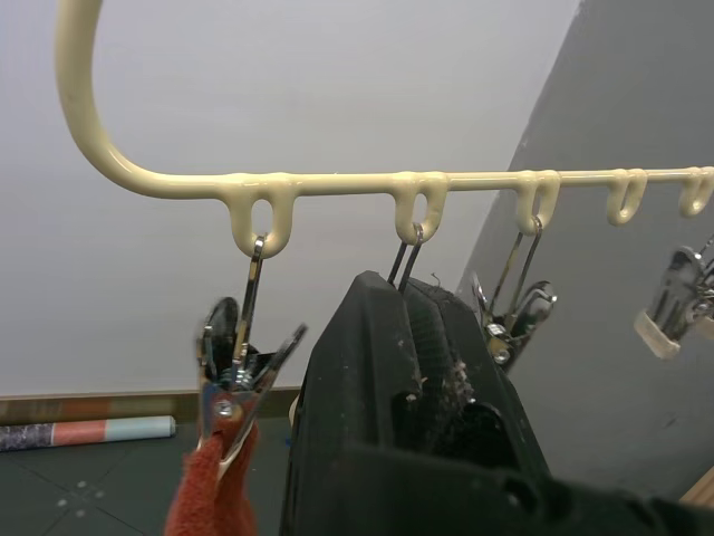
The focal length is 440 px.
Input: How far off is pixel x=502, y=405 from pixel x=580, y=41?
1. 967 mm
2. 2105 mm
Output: 1
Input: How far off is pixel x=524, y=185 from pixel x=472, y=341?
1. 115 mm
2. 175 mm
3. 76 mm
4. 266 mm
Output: 3
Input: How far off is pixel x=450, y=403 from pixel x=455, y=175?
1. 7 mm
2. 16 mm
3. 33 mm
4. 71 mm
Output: 4
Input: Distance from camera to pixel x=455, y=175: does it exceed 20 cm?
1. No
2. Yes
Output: 1
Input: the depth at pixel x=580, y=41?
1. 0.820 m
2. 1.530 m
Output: 1
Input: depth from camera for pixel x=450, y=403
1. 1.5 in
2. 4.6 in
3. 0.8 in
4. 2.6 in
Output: 4
